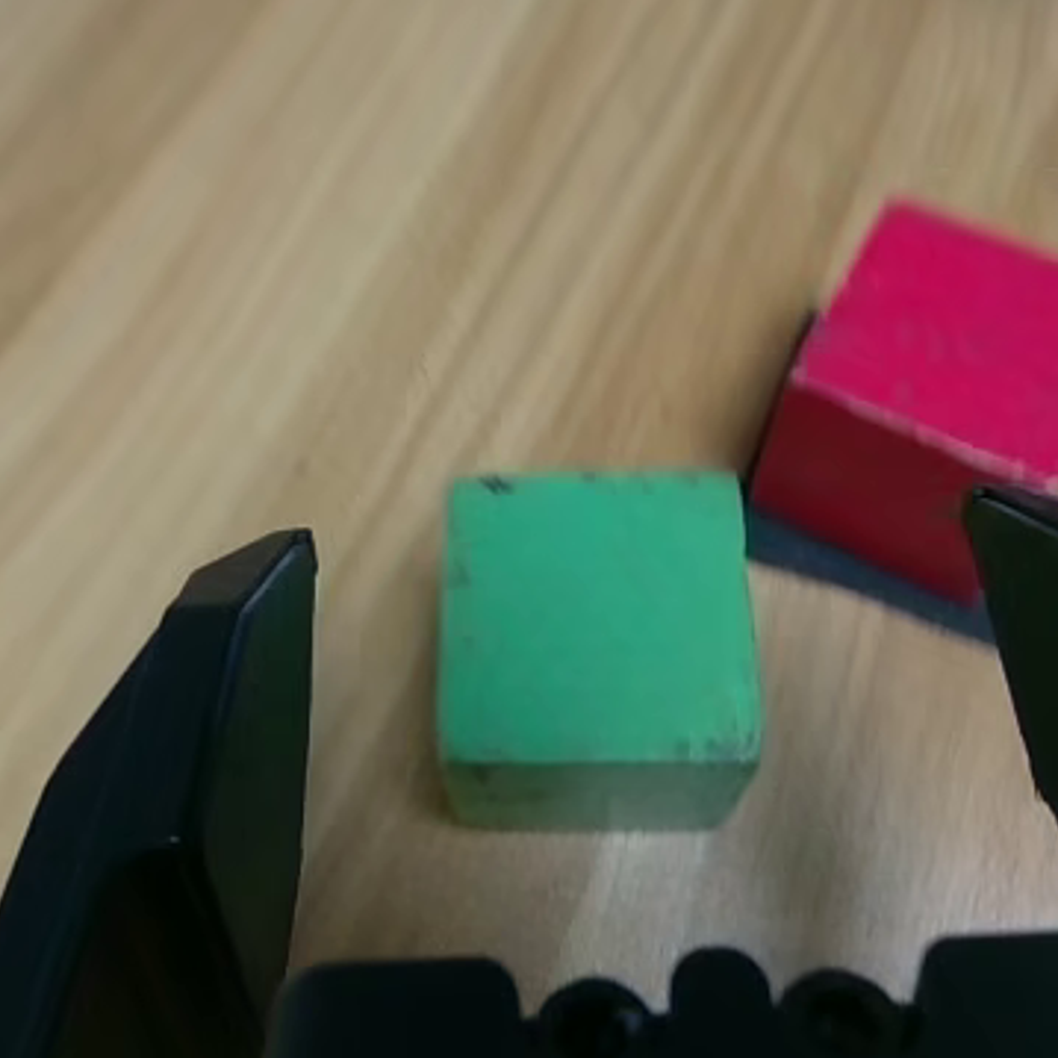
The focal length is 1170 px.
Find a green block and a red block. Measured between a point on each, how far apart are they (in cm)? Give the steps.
Green block: at (602, 688), depth ~ 14.5 cm
Red block: at (956, 363), depth ~ 16.6 cm
Offset in the image plane ~ 6.8 cm
Depth offset = 16.6 - 14.5 = 2.1 cm
Total distance = sqrt(offset in the image plane**2 + depth offset**2) = sqrt(6.8**2 + 2.1**2) = 7.1 cm
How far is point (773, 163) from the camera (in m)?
0.237
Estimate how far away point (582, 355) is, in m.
0.216
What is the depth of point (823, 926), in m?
0.167
